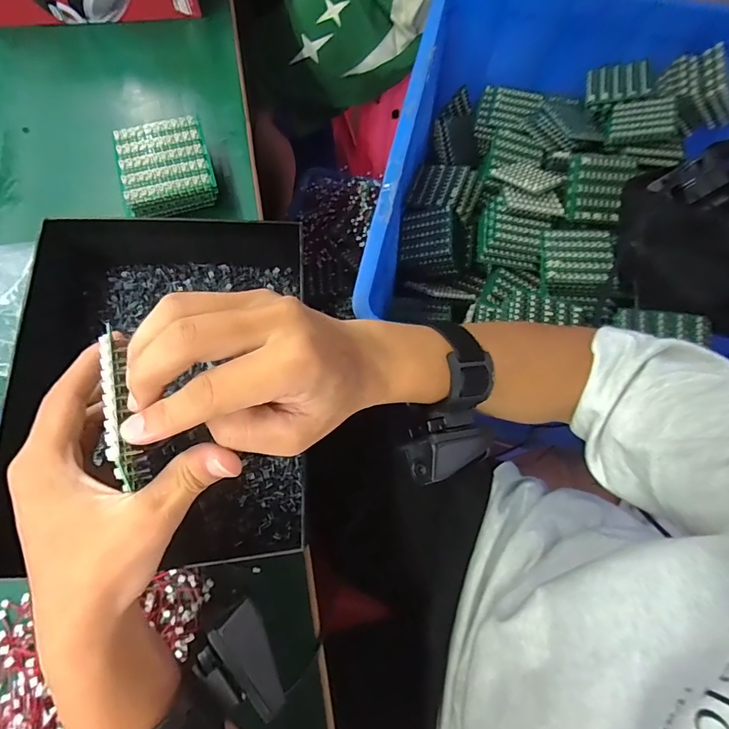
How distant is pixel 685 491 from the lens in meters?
0.239

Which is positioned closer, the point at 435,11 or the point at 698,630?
the point at 698,630

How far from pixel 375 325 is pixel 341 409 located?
0.061 meters

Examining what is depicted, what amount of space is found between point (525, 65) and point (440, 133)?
7.48 inches

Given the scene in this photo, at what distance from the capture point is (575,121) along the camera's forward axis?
696mm

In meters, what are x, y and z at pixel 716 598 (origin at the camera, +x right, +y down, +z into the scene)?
(0.182, 0.121, 0.224)

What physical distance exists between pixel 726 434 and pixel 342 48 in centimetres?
89.4

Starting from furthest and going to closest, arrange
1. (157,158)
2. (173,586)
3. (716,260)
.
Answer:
(716,260) → (157,158) → (173,586)

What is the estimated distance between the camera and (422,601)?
1.504 ft

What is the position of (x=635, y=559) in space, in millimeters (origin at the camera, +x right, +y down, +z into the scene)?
(171, 123, 273)

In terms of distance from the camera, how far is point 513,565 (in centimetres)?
42.9

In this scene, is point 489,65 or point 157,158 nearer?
point 157,158

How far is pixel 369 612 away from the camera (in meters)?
0.599

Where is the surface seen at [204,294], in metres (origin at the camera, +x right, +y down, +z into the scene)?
(-0.073, -0.032, 0.197)

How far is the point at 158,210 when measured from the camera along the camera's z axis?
1.339 feet

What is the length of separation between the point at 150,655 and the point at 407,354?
199 mm

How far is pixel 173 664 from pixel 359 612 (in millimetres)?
429

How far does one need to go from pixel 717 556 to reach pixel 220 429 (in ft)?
0.833

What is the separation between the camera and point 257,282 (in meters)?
0.371

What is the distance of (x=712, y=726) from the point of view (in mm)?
189

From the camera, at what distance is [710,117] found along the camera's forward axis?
0.640m

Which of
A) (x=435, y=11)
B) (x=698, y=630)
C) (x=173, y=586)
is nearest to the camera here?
(x=698, y=630)

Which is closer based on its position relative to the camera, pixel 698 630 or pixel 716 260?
pixel 698 630
